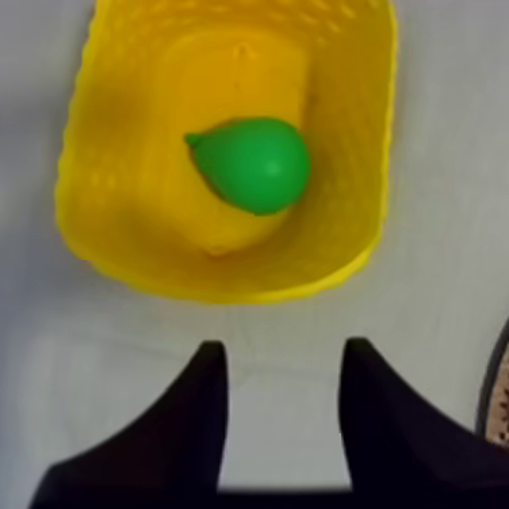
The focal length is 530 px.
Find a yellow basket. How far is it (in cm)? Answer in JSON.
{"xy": [195, 64], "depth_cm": 39.2}
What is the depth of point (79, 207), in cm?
30.0
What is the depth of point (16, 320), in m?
0.389
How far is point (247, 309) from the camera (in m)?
0.405
